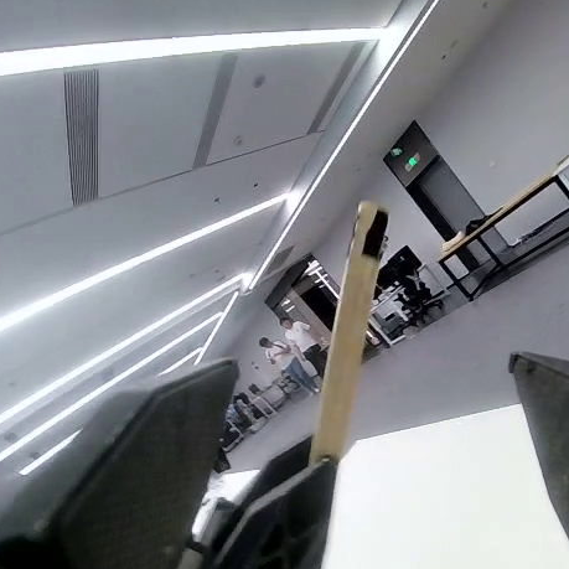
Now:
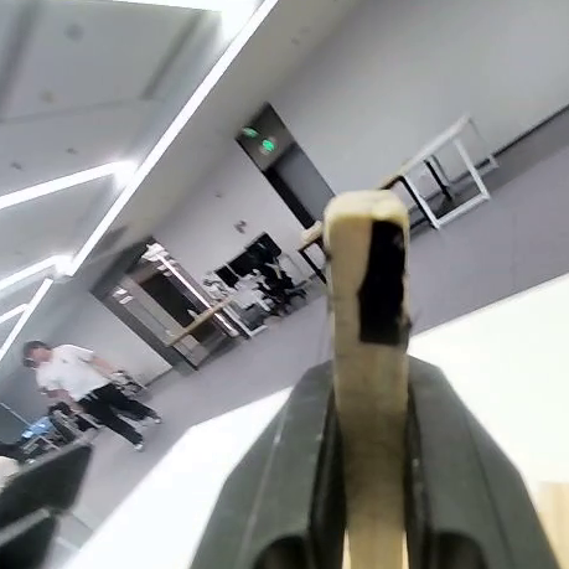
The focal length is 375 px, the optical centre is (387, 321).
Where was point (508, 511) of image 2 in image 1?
on the gripper
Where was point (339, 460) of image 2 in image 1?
on the gripper
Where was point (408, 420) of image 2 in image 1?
on the gripper
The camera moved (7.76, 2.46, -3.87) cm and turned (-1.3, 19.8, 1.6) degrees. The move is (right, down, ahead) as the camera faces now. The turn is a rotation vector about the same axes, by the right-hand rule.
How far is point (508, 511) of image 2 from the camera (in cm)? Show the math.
Match in image 1: it moves with the camera, so can't triangulate
Depth ≈ 5.7 cm
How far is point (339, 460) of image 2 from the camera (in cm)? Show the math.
Match in image 1: it moves with the camera, so can't triangulate
Depth ≈ 6.9 cm
